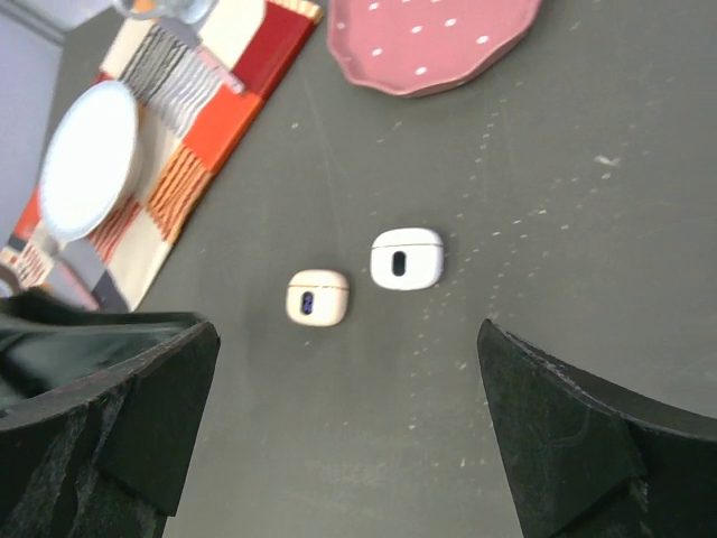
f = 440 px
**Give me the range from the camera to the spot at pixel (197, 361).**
Around 0.130 meters.

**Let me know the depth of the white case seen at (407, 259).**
I'd estimate 0.312 meters.

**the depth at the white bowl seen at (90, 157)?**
It's about 0.573 meters away.

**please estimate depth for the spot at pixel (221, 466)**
The camera is 0.390 meters from the spot at pixel (221, 466).

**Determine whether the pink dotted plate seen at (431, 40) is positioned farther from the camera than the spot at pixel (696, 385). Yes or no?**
Yes

